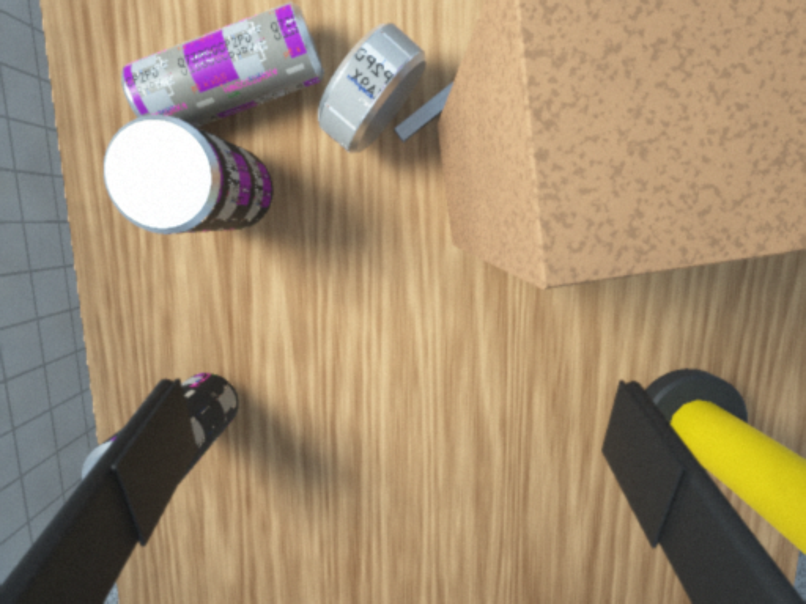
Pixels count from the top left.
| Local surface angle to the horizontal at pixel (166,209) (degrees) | 0 degrees |
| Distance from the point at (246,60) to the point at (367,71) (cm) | 9 centimetres |
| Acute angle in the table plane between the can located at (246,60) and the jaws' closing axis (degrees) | 20 degrees |
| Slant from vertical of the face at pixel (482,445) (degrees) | 90 degrees |
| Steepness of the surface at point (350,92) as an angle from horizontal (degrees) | 21 degrees |
